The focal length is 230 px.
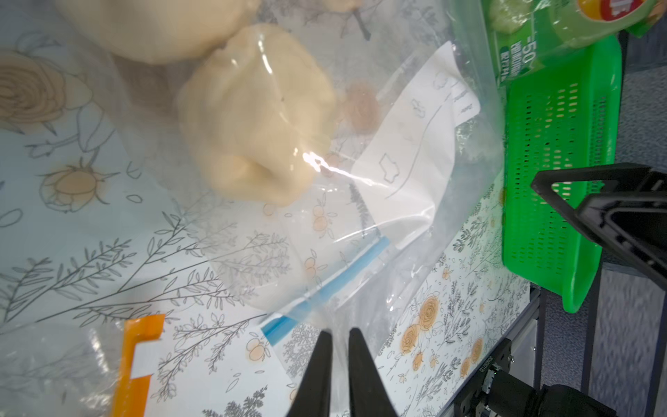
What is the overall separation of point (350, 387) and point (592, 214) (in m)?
0.189

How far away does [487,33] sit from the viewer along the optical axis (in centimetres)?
23.5

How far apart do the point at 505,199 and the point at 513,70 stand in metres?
0.225

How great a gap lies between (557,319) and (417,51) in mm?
699

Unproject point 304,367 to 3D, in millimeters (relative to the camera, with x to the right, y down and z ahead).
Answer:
(-26, 119, 186)

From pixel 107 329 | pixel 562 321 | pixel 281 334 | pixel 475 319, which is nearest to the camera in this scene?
pixel 107 329

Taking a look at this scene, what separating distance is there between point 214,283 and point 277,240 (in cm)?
4.5

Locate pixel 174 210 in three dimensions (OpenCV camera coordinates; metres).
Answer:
(-0.088, 0.002, 0.128)

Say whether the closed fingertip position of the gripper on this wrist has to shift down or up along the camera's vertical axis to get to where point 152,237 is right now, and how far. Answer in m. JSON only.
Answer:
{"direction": "up", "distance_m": 0.035}

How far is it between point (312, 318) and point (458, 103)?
274 millimetres

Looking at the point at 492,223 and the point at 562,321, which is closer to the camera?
the point at 492,223

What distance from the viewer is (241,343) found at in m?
0.155

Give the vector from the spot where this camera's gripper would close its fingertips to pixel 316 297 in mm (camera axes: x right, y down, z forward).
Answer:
(-16, 18, 92)

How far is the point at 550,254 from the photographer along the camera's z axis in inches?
13.63

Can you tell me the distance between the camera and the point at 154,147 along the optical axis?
120 millimetres

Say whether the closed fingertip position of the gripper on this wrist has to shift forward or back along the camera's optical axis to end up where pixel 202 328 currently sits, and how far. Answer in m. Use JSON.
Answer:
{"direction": "forward", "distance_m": 0.045}

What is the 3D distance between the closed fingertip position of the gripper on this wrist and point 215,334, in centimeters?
9.3

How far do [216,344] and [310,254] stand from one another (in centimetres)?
7.9

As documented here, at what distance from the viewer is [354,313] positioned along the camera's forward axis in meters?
0.213

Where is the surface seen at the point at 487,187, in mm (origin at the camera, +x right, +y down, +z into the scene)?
(229, -27, 358)

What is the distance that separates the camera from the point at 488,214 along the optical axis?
0.368 metres

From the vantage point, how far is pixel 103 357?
11.5 centimetres

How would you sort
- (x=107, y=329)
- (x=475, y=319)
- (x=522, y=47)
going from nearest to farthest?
1. (x=107, y=329)
2. (x=522, y=47)
3. (x=475, y=319)

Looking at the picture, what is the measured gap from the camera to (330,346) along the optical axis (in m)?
0.084

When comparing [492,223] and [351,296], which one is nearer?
[351,296]

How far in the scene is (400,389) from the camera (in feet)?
0.872

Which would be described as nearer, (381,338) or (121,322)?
(121,322)
